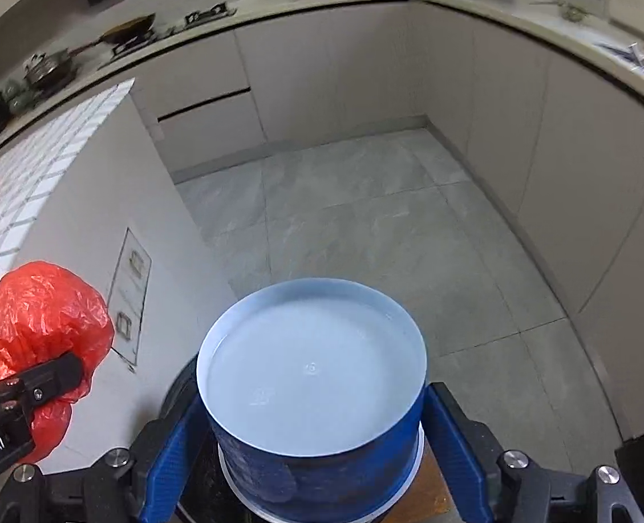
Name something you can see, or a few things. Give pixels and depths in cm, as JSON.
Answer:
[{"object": "bin", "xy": [197, 506], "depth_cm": 25.2}, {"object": "blue tub", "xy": [311, 398], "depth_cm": 8.8}]

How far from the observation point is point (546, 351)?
0.926 m

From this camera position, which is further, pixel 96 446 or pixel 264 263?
pixel 264 263

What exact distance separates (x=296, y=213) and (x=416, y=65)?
997 mm

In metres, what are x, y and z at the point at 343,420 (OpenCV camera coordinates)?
(0.006, 0.040, 0.083)

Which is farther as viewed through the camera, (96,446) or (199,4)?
(199,4)

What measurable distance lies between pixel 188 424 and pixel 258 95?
1748 millimetres

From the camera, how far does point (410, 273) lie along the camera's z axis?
3.982 feet

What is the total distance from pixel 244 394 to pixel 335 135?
6.188 ft

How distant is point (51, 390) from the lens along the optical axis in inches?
4.48

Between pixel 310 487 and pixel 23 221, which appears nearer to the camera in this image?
pixel 310 487

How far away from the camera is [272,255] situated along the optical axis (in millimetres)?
1378

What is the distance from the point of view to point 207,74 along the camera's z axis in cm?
143.5

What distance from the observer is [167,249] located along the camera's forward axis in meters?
0.591

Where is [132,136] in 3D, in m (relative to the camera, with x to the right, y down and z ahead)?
(-0.312, -0.217, 0.498)

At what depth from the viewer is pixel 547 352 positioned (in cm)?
92.2

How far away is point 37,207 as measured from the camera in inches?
9.51

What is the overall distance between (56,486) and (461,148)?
5.553ft
